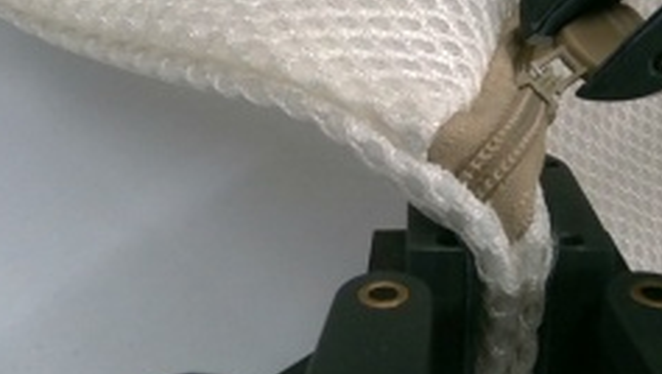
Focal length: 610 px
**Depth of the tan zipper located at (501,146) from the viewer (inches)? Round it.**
about 3 in

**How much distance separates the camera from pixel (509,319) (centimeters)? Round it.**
about 7 cm

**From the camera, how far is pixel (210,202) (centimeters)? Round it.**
about 13 cm

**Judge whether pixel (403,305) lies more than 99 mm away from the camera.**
no

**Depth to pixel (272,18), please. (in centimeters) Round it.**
about 8 cm

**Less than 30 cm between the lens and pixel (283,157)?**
yes

